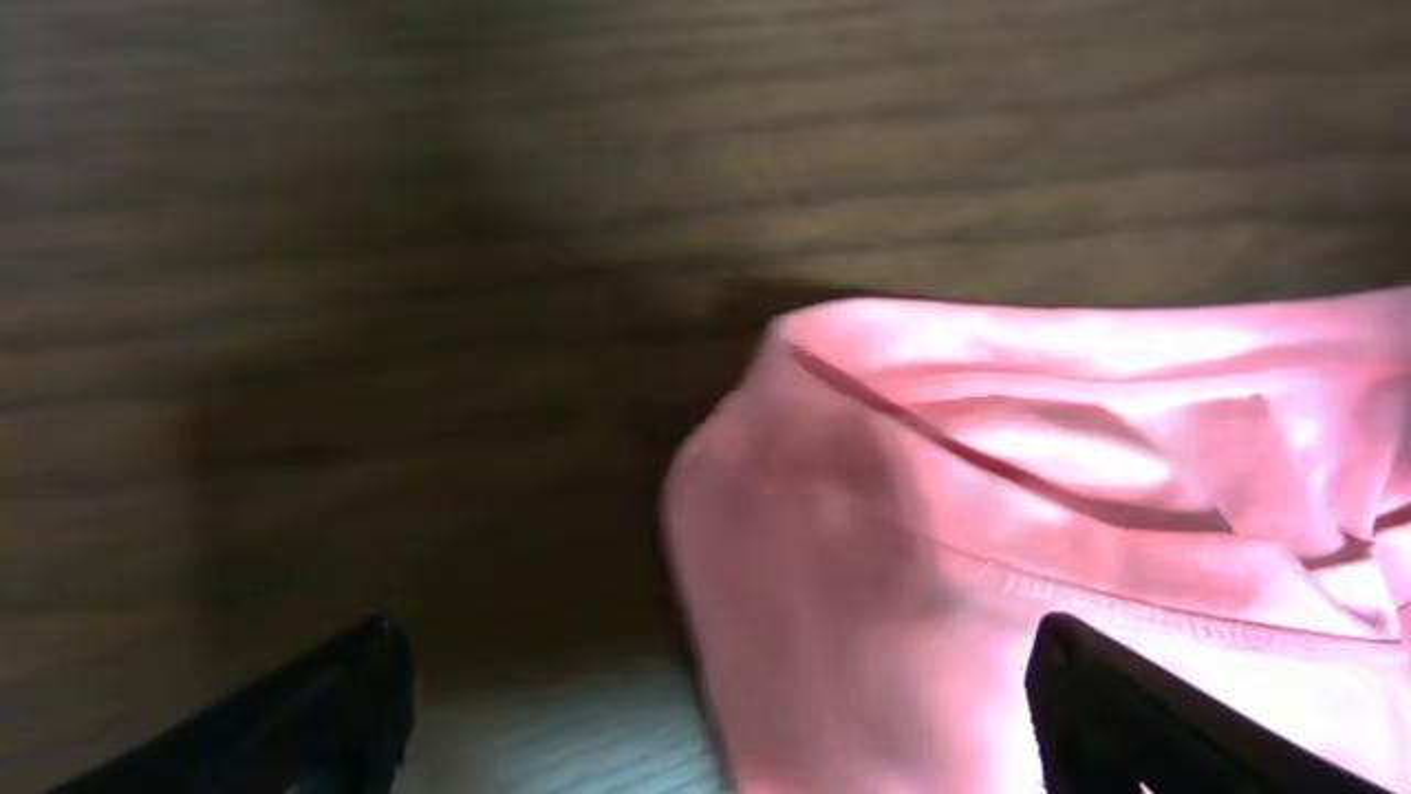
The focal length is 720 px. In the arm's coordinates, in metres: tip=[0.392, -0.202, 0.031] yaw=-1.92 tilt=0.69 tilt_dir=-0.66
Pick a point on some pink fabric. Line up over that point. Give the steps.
Pink fabric: pixel (962, 470)
Spot straight below the gripper: (655, 621)
Offset right in the image ≈ 0.063 m
Offset up in the image ≈ 0.029 m
Image right, in the arm's axes = (cos(yaw), sin(yaw)) = (cos(-1.92), sin(-1.92)) = (-0.342, -0.940)
Image up, in the arm's axes = (-sin(yaw), cos(yaw)) = (0.940, -0.342)
Move = offset right * image right + offset up * image up = 0.063 * (-0.342, -0.940) + 0.029 * (0.940, -0.342) = (0.006, -0.069) m
New position = tip + move = (0.392, -0.202) + (0.006, -0.069) = (0.398, -0.271) m
Length of the move = sqrt(0.006^2 + (-0.069)^2) = 0.069 m
Lined up already (within 0.02 m)? 0.069 >= 0.02, so no
